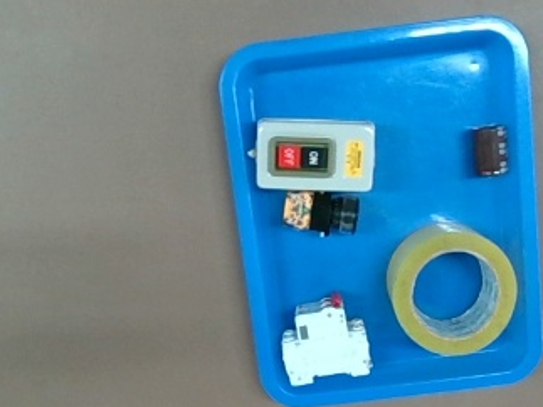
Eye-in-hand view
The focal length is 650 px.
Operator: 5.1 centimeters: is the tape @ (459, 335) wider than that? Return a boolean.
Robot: True
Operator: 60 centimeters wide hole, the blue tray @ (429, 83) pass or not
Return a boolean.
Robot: True
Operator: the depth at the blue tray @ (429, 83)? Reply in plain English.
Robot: From the lens, the blue tray @ (429, 83) is about 57.8 centimeters away.
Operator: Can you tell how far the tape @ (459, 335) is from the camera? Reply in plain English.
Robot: Relative to the camera, the tape @ (459, 335) sits at a depth of 58.6 centimeters.
